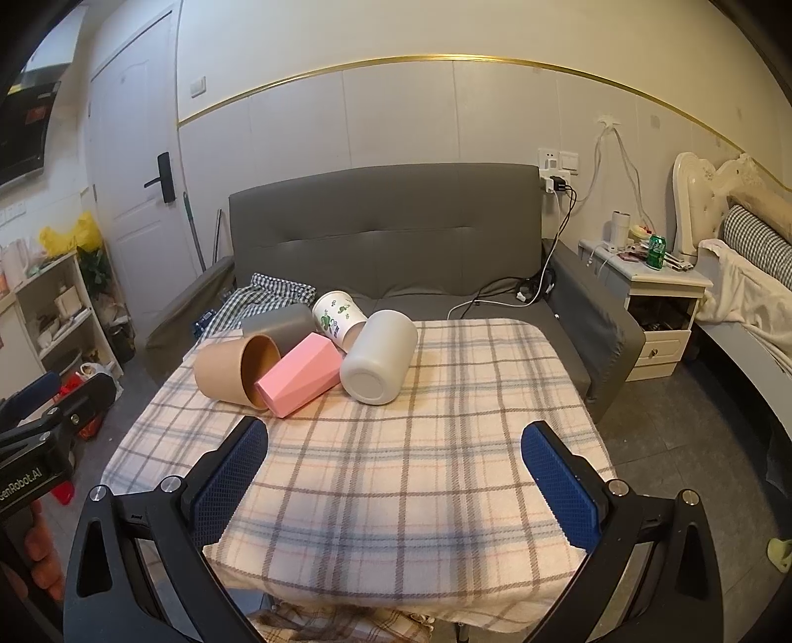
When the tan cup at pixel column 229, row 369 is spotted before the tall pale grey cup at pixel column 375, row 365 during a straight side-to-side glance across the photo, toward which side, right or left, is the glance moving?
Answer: right
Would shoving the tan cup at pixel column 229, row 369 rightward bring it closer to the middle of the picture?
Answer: yes
